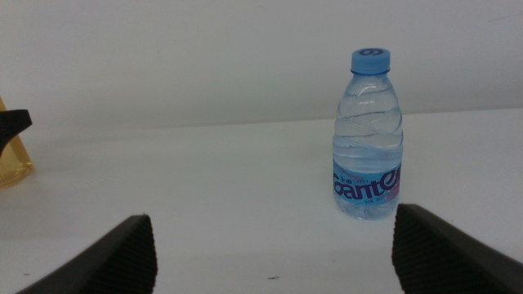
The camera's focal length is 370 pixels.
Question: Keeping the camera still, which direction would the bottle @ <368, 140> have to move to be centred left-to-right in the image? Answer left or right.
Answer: left

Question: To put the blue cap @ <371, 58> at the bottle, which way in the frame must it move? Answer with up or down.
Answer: down

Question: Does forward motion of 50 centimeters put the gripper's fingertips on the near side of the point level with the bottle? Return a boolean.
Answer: false

